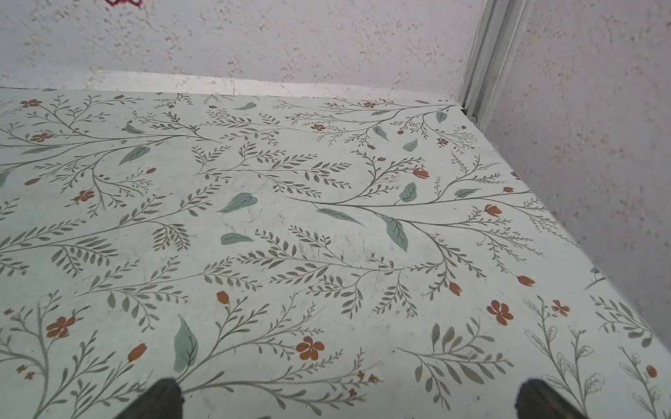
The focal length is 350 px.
[request] From where this photo was taken, how far away is pixel [308, 342]?
(a) 105 mm (b) 207 mm
[reply] b
[request] From where this photo was taken, how far away is pixel [138, 10]?
(a) 412 mm (b) 210 mm (c) 808 mm
[reply] a
[request] From where this photo was taken, how far away is pixel [333, 216]?
(a) 128 mm (b) 193 mm (c) 85 mm (d) 290 mm
[reply] d
[request] From where this photo was taken, how far away is pixel [429, 102]?
(a) 336 mm (b) 484 mm
[reply] b
[request] From where this photo was taken, how far away is pixel [633, 249]?
(a) 304 mm (b) 144 mm (c) 69 mm (d) 639 mm
[reply] a
